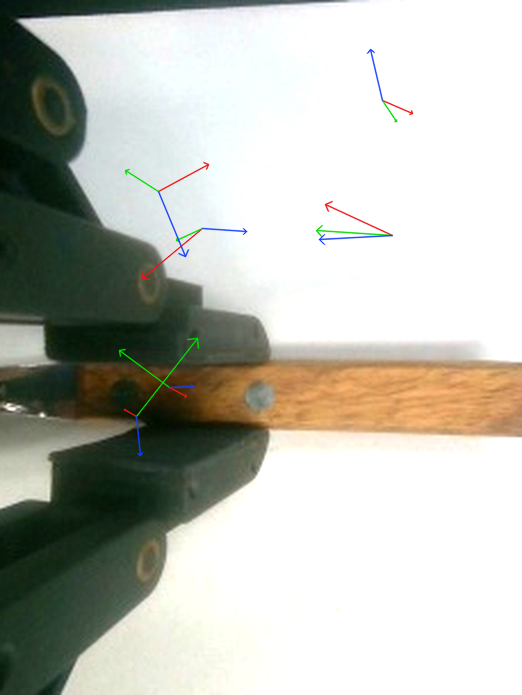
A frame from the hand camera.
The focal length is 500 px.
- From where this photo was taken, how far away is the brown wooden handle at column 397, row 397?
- It's 8.2 cm away.
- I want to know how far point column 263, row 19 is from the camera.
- Looks like 11.7 cm.
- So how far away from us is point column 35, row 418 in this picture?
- I'd say 9.0 cm.
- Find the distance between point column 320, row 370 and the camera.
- Somewhere near 8.5 cm.
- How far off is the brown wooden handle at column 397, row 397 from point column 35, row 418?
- I'd say 6.5 cm.
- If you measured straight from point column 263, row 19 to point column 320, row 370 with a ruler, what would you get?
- Looks like 8.9 cm.
